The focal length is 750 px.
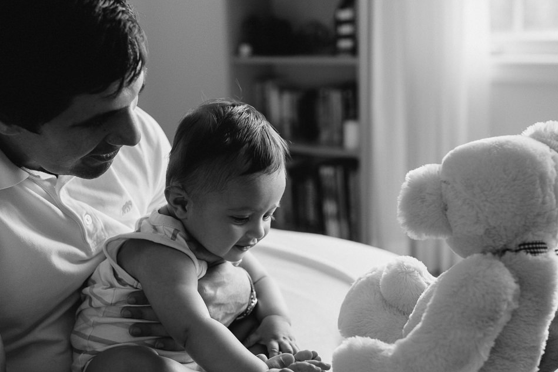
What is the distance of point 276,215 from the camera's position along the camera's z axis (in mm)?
3583

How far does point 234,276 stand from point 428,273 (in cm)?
33

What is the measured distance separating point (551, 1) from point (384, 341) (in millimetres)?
2542

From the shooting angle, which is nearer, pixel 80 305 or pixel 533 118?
pixel 80 305

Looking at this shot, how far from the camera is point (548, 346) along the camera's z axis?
3.25ft

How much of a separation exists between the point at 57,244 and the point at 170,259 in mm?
181

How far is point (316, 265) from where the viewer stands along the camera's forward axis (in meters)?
1.89

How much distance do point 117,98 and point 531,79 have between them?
7.75ft

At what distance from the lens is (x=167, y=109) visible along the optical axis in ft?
13.5

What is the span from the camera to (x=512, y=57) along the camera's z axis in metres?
3.15

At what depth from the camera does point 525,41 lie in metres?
3.16

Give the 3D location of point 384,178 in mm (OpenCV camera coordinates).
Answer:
(449, -33, 3238)

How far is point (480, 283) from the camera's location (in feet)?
2.81

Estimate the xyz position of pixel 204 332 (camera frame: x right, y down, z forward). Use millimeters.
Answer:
(-105, 206, 1044)

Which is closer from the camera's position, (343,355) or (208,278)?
(343,355)

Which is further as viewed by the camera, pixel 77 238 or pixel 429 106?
pixel 429 106

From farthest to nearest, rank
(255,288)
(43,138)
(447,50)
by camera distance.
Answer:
(447,50), (255,288), (43,138)

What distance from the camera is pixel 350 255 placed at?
75.9 inches

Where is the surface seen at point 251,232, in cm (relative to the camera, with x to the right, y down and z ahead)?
(-4, 7, 115)

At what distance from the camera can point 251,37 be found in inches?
138

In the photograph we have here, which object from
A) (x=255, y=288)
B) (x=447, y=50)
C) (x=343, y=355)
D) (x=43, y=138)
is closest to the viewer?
(x=343, y=355)

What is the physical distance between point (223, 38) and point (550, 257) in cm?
310

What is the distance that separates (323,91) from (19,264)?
7.78 ft
